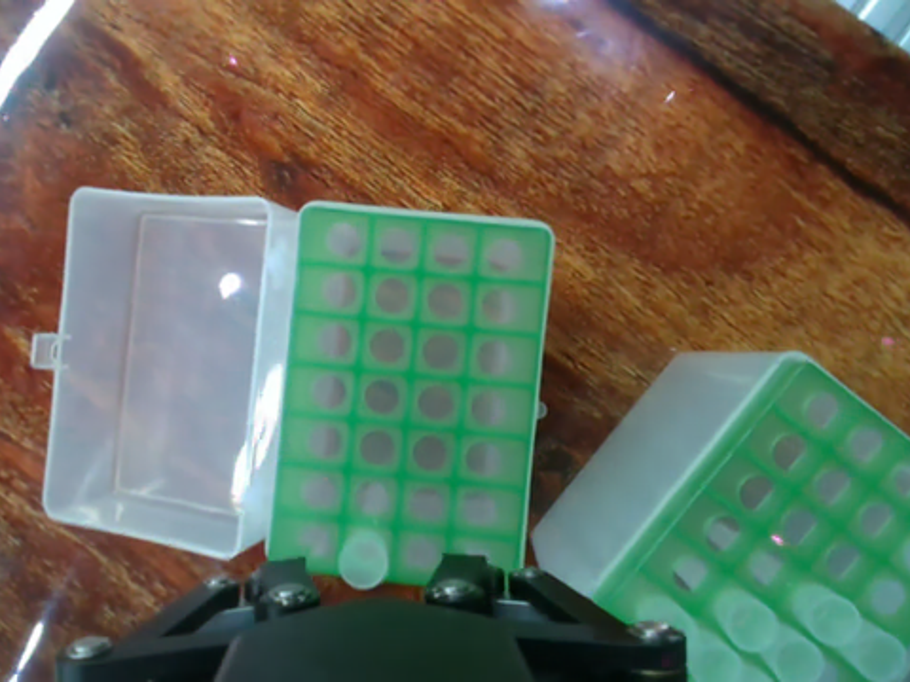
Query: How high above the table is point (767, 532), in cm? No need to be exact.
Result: It's 13 centimeters up.
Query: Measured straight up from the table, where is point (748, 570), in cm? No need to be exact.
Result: Its height is 13 centimeters.
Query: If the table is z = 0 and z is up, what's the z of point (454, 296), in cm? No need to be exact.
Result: It's 13 centimeters up.
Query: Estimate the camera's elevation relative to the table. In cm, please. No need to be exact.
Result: It's 41 centimeters up.
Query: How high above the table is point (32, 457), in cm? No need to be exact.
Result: It's 0 centimeters up.
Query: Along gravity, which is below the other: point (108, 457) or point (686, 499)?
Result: It's point (108, 457).
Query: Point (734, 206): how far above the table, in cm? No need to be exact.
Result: Its height is 0 centimeters.
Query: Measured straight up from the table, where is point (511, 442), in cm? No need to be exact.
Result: It's 13 centimeters up.
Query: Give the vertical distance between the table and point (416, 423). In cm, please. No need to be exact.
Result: Its height is 13 centimeters.
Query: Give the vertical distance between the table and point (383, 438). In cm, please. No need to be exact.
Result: Its height is 13 centimeters.
